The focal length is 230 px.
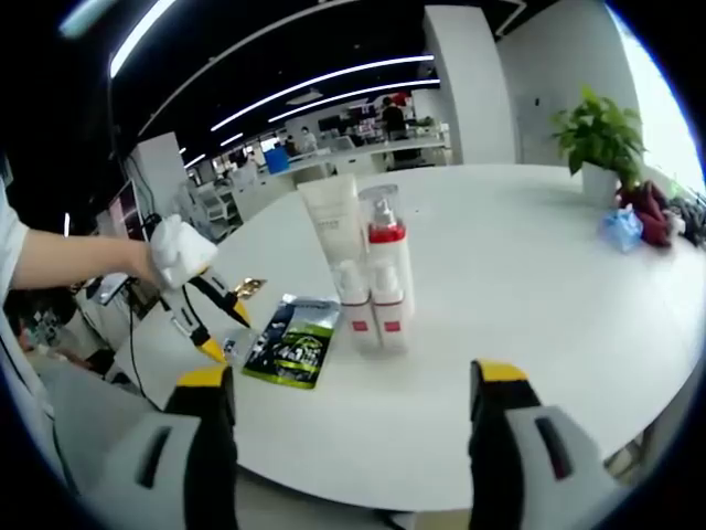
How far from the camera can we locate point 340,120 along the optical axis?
172.39 inches

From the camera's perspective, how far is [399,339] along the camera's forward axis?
226 millimetres

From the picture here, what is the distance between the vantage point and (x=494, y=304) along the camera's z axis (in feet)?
0.853

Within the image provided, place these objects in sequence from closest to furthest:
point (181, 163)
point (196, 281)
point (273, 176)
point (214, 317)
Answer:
point (196, 281) < point (214, 317) < point (273, 176) < point (181, 163)

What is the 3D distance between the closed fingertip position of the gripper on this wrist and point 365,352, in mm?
139

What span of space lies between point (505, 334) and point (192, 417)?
29.0cm

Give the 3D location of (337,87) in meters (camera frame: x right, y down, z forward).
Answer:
(-0.330, -4.140, 4.281)

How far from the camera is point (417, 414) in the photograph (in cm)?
17.6

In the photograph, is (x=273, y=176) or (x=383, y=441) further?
(x=273, y=176)

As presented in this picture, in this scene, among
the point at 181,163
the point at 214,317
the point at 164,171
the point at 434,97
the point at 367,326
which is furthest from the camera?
the point at 434,97

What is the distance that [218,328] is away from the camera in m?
0.354

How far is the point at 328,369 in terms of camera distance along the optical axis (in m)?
0.248

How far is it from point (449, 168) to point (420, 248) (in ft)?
2.452

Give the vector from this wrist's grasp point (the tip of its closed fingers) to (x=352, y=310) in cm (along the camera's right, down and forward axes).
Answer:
(-1.0, -1.0, 8.9)

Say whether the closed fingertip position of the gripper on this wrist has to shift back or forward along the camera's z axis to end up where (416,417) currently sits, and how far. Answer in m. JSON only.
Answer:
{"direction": "forward", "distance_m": 0.046}

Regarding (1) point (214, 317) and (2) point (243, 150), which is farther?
(2) point (243, 150)

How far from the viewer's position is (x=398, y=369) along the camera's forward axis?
0.743 ft

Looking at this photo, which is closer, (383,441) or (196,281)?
(383,441)

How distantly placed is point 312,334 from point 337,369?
0.223 feet

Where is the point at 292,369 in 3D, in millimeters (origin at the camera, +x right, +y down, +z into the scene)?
(-71, 128, 254)

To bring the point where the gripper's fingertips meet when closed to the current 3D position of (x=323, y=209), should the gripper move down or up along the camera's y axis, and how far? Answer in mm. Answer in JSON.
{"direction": "up", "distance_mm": 110}

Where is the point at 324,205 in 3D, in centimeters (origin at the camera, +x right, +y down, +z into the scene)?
(-2.6, -5.7, 22.3)

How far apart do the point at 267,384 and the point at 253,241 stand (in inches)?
21.50

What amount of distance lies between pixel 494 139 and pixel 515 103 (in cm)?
78.3

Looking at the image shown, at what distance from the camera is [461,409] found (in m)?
0.166

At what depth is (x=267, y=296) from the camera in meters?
0.406

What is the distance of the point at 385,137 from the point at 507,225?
12.654ft
